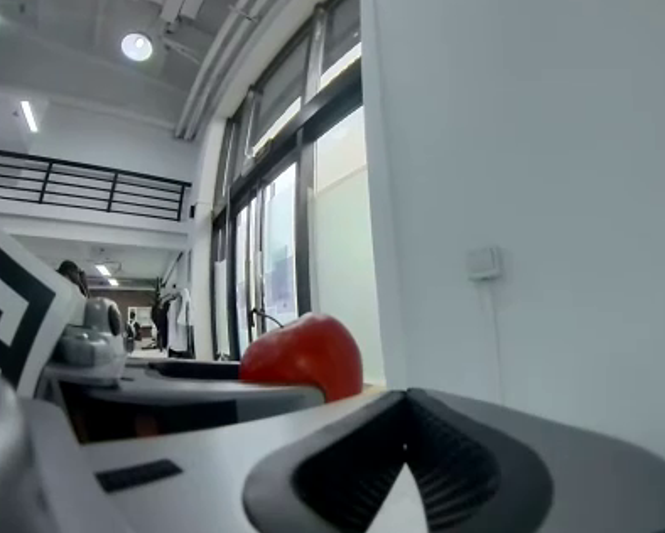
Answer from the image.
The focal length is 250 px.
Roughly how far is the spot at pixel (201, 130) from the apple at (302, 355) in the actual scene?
~570 cm
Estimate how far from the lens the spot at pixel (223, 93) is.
~365 cm
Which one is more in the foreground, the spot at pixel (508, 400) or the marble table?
This photo doesn't show any marble table.
